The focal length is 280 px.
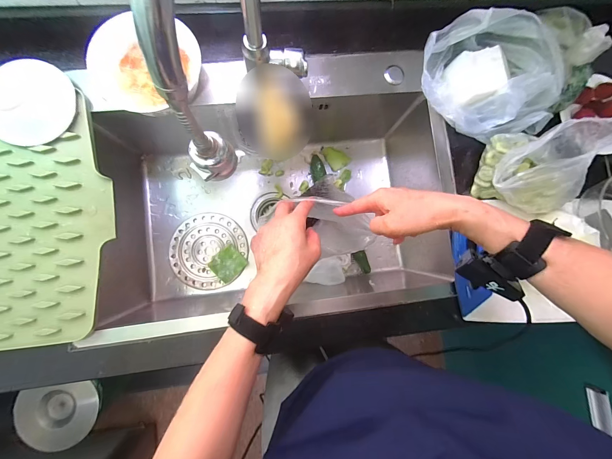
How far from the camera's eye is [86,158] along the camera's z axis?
44.5 centimetres

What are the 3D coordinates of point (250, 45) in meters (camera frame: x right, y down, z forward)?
(-0.077, -0.257, 0.389)

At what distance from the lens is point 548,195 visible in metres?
0.440

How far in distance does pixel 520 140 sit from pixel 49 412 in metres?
1.458

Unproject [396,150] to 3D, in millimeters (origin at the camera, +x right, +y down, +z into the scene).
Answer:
(209, -184, 647)

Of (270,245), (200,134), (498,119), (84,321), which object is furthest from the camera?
(498,119)

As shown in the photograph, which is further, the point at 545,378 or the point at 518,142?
the point at 545,378

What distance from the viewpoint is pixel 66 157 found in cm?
44.0

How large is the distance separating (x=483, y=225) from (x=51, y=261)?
0.592m

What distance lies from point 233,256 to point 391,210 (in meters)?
0.409

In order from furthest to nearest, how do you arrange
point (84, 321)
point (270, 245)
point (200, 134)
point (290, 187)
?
point (290, 187) > point (84, 321) > point (270, 245) > point (200, 134)

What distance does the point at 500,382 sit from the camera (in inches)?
29.14

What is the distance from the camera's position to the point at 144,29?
0.172m

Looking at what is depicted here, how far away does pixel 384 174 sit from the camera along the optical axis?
681 mm

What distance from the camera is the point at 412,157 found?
0.586 meters

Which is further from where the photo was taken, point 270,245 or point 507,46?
point 507,46

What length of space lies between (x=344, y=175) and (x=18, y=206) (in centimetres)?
58.5

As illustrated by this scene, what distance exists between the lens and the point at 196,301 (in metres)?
0.617

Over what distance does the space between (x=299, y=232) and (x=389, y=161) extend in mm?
418

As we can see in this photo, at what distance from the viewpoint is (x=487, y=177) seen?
469 mm

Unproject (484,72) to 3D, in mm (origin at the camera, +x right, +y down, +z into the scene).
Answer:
(292, -256, 456)

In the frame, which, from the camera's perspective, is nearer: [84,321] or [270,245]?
[270,245]

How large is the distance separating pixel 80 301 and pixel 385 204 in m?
0.471
